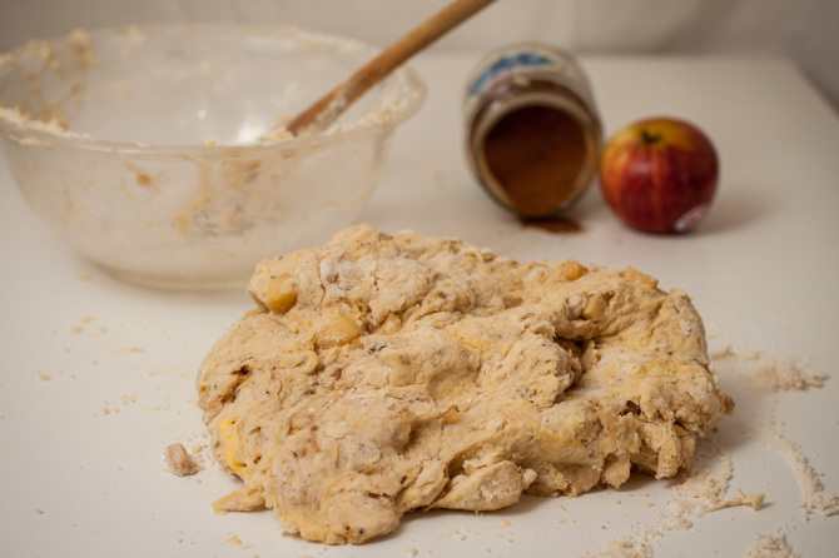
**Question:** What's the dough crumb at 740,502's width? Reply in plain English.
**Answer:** For the dough crumb at 740,502, the width is 0.6 cm.

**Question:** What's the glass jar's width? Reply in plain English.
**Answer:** For the glass jar, the width is 8.5 cm.

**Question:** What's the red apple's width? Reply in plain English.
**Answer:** For the red apple, the width is 7.1 cm.

